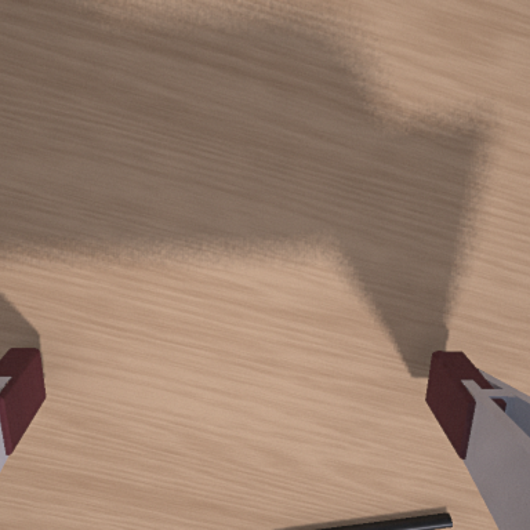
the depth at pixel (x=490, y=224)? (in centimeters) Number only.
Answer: 13.5
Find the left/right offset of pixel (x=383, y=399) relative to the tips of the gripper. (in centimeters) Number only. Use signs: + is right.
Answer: +4.5
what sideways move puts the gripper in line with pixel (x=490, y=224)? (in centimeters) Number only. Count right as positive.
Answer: +6.7
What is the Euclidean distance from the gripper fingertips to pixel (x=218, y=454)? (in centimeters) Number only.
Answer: 3.4
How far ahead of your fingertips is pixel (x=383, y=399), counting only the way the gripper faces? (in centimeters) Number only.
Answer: 0.7
